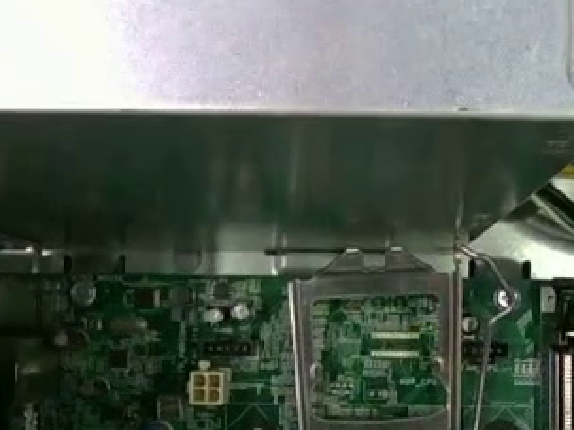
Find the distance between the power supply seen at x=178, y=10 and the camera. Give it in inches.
4
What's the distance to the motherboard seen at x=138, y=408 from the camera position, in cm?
23
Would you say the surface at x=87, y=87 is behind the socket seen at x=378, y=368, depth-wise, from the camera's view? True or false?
False
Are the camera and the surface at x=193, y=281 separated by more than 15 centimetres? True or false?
True
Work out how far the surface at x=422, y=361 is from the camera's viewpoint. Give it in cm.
23
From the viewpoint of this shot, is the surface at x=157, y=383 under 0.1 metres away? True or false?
False
